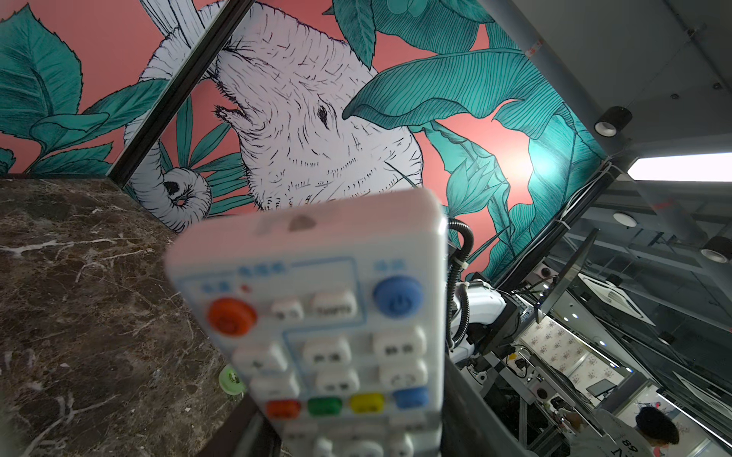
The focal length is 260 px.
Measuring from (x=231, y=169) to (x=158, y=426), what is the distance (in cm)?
54.4

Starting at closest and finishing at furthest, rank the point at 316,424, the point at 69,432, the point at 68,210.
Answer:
the point at 316,424 < the point at 69,432 < the point at 68,210

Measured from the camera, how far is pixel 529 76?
67.4 cm

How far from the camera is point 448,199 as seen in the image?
0.74 metres

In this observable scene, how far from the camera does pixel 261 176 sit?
0.71m

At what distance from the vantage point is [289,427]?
70 mm

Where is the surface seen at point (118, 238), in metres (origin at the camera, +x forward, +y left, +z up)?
(0.517, 0.483, -0.036)

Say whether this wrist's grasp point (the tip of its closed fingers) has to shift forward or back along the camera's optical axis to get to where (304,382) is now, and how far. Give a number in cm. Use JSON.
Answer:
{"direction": "back", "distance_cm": 3.3}

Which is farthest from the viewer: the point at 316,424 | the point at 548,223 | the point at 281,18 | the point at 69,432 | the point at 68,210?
the point at 548,223

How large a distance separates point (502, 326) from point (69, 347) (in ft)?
2.12

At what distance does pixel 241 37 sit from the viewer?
66.8 cm

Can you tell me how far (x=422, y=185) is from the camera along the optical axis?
28.61 inches

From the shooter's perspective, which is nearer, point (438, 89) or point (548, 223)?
point (438, 89)

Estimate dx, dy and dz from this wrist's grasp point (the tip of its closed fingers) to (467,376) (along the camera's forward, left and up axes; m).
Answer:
(1.103, -0.513, -0.631)

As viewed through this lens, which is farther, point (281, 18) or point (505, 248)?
point (505, 248)

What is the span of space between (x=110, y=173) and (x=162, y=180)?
0.12 meters

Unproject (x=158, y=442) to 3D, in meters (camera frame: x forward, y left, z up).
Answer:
(0.326, 0.254, -0.265)

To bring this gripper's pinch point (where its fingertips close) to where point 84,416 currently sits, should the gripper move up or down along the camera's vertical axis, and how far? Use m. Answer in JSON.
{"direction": "down", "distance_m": 0.162}

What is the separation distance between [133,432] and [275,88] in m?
0.69

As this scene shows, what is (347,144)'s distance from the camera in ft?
2.32

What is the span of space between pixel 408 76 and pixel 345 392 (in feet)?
2.44

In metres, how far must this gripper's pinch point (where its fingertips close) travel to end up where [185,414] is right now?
0.43

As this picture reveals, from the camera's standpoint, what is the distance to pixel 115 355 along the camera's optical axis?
1.197ft

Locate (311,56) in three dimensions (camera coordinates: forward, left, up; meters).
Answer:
(0.675, 0.122, 0.402)

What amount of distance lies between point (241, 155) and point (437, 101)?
21.66 inches

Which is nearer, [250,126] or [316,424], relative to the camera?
[316,424]

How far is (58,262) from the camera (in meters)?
0.40
